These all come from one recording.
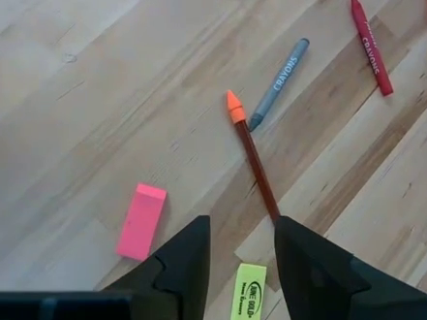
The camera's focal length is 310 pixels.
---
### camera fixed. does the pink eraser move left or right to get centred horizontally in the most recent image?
right

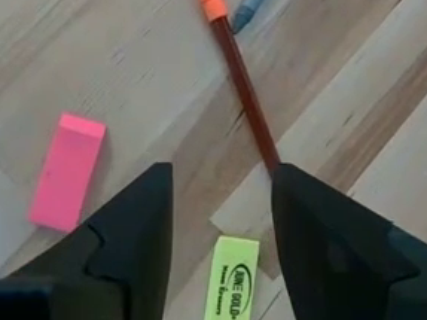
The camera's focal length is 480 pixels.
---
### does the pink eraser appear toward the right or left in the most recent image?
left

